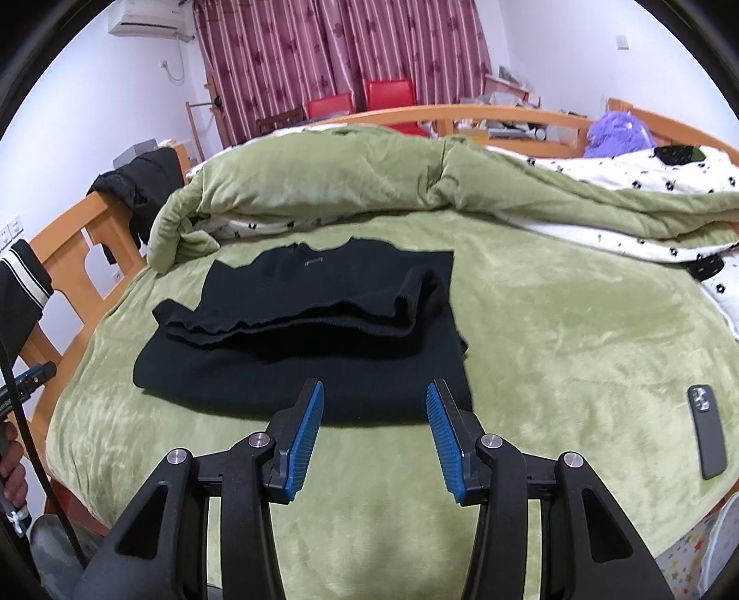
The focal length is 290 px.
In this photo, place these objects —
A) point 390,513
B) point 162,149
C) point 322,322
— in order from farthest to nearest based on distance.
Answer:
point 162,149
point 322,322
point 390,513

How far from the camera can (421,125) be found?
1.322 m

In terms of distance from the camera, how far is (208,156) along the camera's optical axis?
194.8 centimetres

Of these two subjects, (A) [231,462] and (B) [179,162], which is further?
(B) [179,162]

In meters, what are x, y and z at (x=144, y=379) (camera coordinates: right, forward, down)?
(-0.382, 0.348, 0.107)

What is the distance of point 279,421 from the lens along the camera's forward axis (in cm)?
8.8

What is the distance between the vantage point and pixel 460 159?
1.967 feet

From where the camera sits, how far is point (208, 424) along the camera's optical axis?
0.313 m

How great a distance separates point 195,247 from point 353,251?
0.546m

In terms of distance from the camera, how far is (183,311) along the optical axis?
1.343 ft

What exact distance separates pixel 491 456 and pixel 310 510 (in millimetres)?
239

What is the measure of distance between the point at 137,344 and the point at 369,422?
0.574 metres

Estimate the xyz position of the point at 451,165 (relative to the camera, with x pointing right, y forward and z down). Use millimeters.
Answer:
(186, 612, -365)

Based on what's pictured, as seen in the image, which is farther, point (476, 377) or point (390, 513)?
point (476, 377)

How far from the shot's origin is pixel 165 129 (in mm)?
1209

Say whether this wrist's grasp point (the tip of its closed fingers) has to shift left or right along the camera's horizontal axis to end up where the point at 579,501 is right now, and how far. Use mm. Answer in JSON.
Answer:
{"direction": "right", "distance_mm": 52}

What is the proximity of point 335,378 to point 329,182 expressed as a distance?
0.491m

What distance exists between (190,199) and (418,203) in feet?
2.085

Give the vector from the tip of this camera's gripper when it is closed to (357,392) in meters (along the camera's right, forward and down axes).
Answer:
(-0.021, 0.182, 0.051)

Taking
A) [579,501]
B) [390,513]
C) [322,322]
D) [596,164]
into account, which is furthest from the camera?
[596,164]

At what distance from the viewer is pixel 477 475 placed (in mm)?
65

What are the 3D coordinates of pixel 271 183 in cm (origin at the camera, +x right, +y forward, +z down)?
(-25.5, 61.3, -32.3)

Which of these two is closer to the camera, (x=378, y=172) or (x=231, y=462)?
(x=231, y=462)

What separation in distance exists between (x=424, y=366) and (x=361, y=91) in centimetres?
226.7

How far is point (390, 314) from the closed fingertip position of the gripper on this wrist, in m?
0.171

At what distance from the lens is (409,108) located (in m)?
0.829

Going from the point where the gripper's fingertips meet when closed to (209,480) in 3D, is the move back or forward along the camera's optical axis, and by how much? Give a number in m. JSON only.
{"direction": "back", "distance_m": 0.070}
